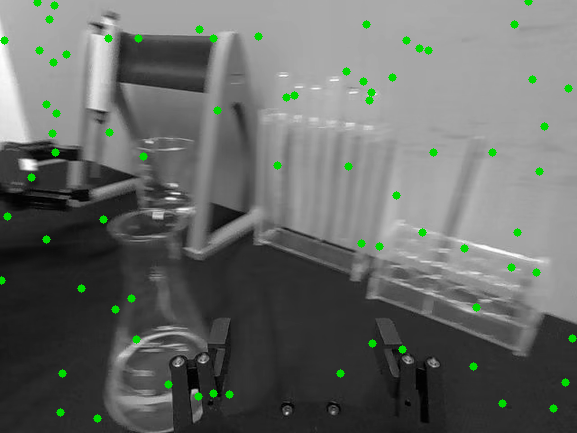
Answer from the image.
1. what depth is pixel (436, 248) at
Approximately 43.4 cm.
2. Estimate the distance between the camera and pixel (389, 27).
Approximately 39.2 cm.
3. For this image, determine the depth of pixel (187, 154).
Approximately 53.7 cm.
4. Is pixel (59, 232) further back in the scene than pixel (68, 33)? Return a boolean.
False
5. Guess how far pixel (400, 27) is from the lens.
Approximately 38.6 cm.
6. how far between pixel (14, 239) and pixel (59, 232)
Approximately 5.2 cm.
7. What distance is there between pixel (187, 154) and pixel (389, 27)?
Approximately 32.3 cm.
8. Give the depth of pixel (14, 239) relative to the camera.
Approximately 47.8 cm.
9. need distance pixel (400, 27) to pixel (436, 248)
Approximately 25.8 cm.
